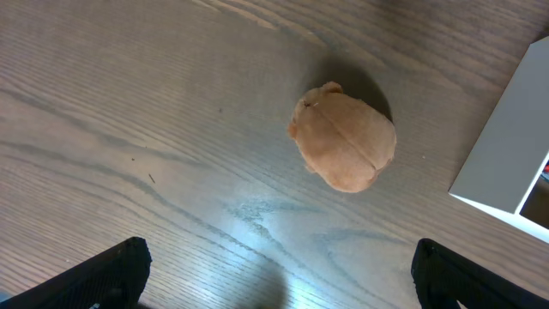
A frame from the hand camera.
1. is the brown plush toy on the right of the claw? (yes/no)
yes
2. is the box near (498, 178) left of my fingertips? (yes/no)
no
